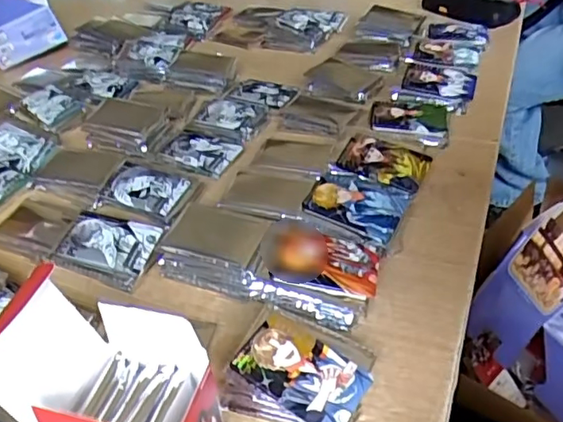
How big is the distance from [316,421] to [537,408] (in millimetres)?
609

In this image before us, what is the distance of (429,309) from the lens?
1.481 feet

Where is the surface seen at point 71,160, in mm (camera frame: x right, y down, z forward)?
(-241, -58, 642)

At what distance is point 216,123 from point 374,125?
0.616 feet

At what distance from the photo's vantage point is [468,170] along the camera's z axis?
0.594m

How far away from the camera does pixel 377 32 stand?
889mm

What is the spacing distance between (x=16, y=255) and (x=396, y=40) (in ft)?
2.025

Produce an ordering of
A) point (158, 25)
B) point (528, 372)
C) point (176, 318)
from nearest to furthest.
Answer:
point (176, 318) → point (528, 372) → point (158, 25)

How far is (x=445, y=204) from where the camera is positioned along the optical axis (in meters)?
0.553

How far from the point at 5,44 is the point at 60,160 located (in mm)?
373

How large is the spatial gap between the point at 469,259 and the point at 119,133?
412 mm

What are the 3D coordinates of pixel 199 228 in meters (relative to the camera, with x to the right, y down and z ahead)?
(-0.070, 0.015, 0.484)

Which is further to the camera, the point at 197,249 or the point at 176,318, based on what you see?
the point at 197,249

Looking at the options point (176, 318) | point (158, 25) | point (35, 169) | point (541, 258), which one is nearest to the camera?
point (176, 318)

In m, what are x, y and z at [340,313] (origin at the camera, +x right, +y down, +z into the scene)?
(0.045, 0.079, 0.436)

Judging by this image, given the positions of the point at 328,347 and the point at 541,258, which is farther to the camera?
the point at 541,258

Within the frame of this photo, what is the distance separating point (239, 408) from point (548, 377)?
1.940 feet

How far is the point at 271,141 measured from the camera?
0.670 meters

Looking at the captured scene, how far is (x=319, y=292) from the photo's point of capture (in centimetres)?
43.8

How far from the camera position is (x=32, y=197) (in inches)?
23.80

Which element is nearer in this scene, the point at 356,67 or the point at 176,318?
the point at 176,318

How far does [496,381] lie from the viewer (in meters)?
0.825

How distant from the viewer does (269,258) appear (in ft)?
1.487
